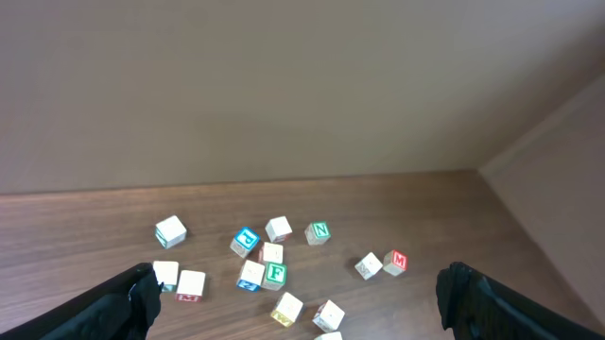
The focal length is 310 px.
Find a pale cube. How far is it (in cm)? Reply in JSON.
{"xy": [171, 231], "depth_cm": 43.4}
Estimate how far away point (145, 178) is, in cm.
47.6
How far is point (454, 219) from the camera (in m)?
0.746
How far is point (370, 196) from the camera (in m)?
0.684
